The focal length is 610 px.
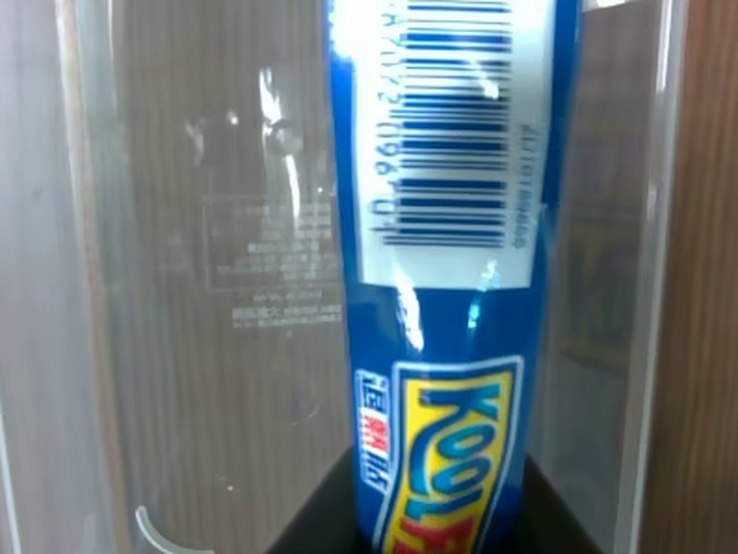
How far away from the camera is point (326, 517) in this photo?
7.0cm

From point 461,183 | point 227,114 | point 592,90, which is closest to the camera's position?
point 461,183

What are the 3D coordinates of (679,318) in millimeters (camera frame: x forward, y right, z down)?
(237, 128, 17)

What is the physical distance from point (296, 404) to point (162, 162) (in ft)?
0.29

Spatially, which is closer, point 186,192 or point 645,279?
point 186,192

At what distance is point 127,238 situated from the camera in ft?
0.62

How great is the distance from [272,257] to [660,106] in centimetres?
15.4

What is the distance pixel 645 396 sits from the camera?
24.0 cm

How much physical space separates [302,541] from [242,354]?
14.3cm

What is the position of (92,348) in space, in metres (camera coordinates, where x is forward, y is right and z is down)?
(0.194, -0.084, 0.022)

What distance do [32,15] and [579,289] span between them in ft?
0.64

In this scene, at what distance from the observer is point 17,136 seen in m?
0.18

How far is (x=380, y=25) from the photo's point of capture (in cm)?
5.6

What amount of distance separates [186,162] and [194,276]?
0.04 meters

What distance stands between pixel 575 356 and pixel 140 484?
0.526 ft

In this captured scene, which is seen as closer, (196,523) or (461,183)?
(461,183)

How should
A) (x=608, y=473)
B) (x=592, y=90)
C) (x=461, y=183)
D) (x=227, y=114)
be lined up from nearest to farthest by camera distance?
(x=461, y=183) → (x=227, y=114) → (x=592, y=90) → (x=608, y=473)

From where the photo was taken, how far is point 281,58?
188 millimetres

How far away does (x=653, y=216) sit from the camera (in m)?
0.23

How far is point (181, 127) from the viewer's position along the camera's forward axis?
0.19 m

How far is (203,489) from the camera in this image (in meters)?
0.21

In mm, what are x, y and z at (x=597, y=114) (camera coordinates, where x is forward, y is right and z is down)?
(213, 84, -60)
